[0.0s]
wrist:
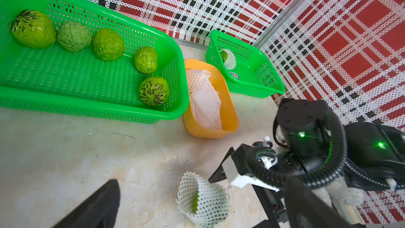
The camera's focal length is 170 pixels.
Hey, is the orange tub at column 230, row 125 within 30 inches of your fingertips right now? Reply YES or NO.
YES.
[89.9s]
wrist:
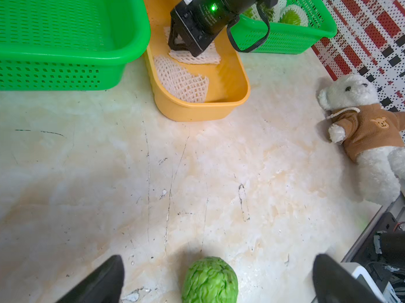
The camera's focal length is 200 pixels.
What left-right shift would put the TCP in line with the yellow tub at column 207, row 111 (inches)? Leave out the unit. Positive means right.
-0.6
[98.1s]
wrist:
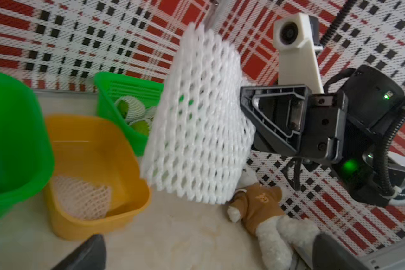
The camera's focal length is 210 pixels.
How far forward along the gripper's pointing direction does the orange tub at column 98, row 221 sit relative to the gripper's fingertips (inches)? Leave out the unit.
6.4
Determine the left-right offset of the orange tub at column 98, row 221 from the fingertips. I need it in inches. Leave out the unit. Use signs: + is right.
-6.5
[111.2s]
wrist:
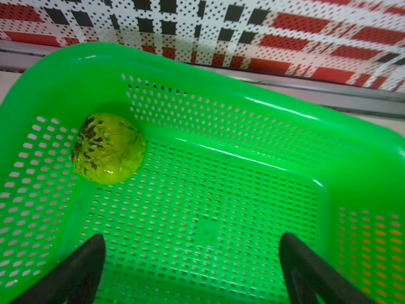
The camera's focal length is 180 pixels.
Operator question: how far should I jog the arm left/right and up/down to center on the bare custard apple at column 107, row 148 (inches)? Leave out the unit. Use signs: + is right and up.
[-3.0, 0.4]
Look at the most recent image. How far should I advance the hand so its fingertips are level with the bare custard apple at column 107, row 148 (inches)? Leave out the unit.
3.2
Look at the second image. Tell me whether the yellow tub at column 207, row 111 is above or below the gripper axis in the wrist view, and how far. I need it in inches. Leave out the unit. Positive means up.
0.3
